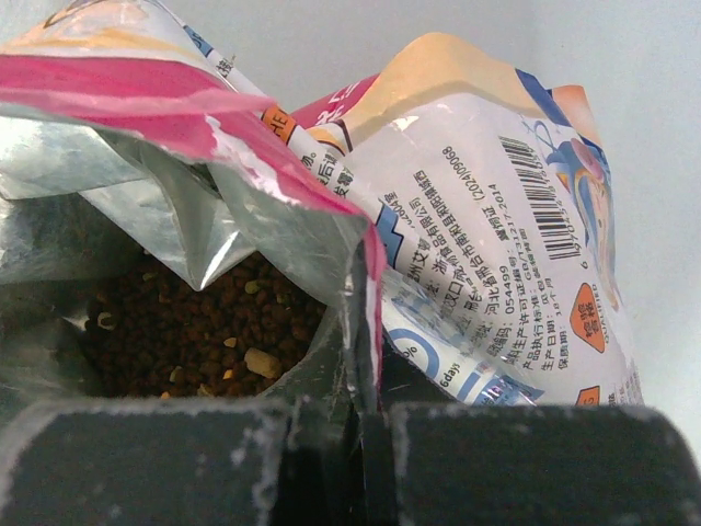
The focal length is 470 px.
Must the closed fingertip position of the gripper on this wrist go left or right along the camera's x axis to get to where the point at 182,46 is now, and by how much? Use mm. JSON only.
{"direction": "left", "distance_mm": 41}

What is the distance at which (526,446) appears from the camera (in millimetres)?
32

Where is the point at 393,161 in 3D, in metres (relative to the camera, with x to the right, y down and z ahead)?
(0.012, -0.028, 0.131)

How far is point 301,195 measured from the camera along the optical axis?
9.0cm

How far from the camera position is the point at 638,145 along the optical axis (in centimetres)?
33.2

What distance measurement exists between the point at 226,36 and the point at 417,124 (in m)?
0.18

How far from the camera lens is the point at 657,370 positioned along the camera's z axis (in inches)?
13.60

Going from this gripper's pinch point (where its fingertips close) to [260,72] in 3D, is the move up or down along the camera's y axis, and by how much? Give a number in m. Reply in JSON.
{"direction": "up", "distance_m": 0.128}

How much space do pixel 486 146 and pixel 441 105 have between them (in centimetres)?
1.8

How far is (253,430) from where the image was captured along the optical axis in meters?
0.03

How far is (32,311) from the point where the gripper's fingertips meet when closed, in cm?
20.3

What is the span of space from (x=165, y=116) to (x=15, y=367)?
233 mm

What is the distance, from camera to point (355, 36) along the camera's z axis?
0.931 ft

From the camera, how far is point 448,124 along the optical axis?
0.14m

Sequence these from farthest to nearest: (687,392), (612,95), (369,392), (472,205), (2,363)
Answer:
(687,392)
(612,95)
(2,363)
(472,205)
(369,392)

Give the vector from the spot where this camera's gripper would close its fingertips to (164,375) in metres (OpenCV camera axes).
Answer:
(-0.106, 0.045, 0.117)

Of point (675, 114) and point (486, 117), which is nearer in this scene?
point (486, 117)

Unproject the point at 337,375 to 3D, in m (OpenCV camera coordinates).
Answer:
(-0.002, 0.022, 0.093)

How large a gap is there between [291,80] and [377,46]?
0.188 ft

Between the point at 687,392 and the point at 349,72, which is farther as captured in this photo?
the point at 687,392

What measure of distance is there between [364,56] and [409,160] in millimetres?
182

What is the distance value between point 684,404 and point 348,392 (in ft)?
1.25

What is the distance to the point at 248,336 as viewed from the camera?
0.849 feet

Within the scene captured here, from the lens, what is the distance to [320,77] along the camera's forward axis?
281mm

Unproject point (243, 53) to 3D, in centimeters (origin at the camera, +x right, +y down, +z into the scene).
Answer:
(-6.1, -12.0, 27.1)

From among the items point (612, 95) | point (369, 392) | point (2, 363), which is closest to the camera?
point (369, 392)

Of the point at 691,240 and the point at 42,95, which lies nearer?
the point at 42,95
